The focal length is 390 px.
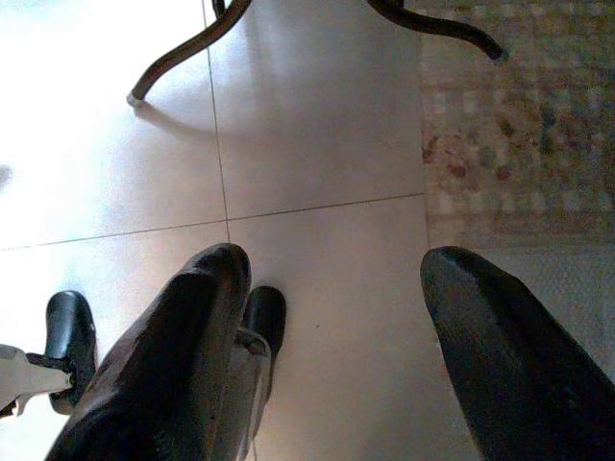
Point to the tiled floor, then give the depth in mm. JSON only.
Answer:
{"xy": [317, 144], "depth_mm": 646}

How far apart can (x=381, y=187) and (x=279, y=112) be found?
211 mm

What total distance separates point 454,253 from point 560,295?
68.5 centimetres

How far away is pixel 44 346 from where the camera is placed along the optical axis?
0.63m

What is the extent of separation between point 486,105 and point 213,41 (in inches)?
17.99

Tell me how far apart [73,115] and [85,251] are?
22.9 centimetres

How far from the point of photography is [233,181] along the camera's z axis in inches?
25.27

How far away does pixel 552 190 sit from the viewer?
2.150ft

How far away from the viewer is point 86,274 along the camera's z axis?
24.96 inches

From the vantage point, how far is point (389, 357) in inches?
24.93

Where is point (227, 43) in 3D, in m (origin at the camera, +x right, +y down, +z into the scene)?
(-0.138, -0.308, 0.650)

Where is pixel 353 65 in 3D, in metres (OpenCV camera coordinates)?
(0.075, -0.272, 0.653)

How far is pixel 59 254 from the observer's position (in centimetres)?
63.6

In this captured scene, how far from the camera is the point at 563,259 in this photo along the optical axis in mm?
649

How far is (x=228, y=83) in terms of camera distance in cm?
64.7
